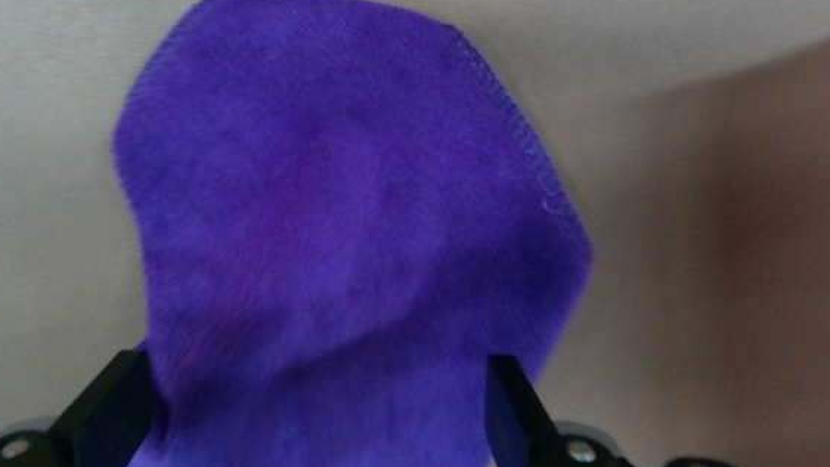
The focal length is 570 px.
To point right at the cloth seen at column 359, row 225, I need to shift 1.0 centimetres to the right and 3.8 centimetres up.
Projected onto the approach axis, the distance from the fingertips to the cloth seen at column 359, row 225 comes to 1.3 centimetres.
